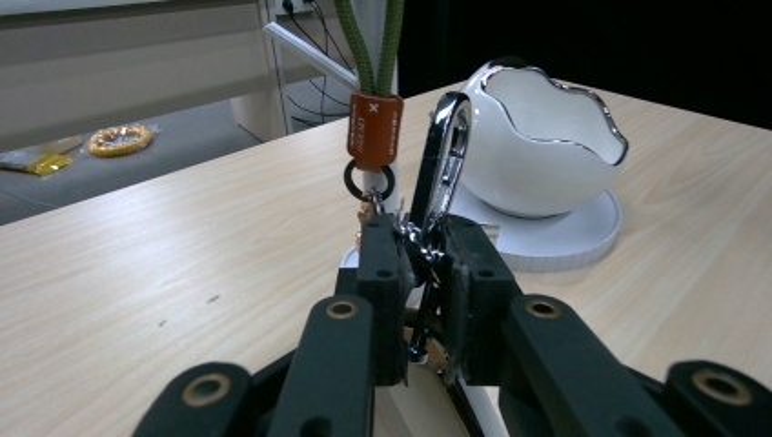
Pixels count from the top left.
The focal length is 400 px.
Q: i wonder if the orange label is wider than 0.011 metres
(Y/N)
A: Y.
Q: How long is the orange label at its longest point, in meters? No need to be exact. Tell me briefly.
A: My estimate is 0.04 metres.
